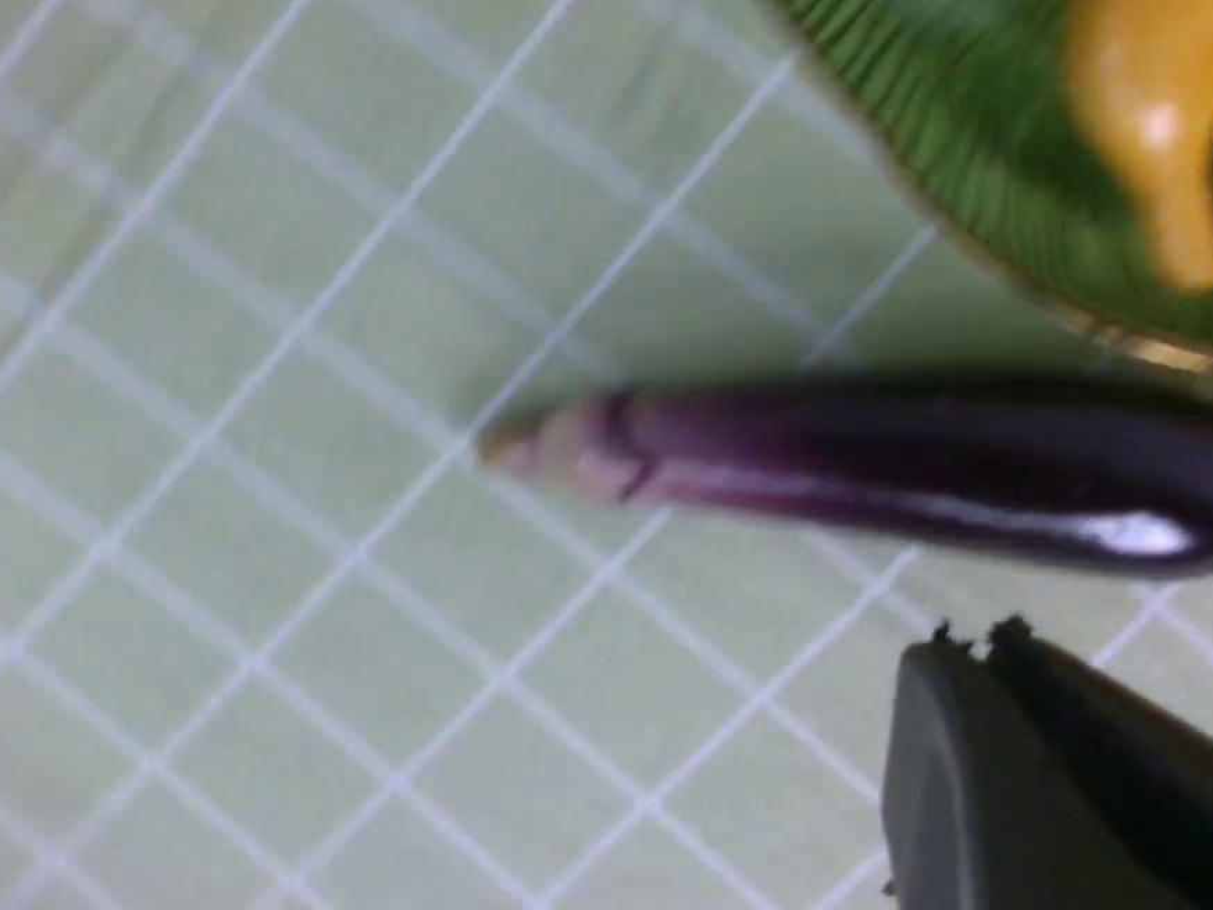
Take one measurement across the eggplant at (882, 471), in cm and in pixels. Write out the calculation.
Actual size ≈ 3.4 cm
Edge pixels: (874, 530), (897, 372)
Apparent size = √((897 - 874)² + (530 - 372)²) = 160 px
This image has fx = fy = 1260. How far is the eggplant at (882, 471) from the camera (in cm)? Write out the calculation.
Depth = focal length × actual size / apparent size = 1260 × 3.4 / 160 = 26.8 cm
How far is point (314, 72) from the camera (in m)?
0.301
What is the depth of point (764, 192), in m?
0.293
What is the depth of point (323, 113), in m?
0.302
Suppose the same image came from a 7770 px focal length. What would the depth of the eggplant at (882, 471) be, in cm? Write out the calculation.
Depth = focal length × actual size / apparent size = 7770 × 3.4 / 160 = 165.1 cm
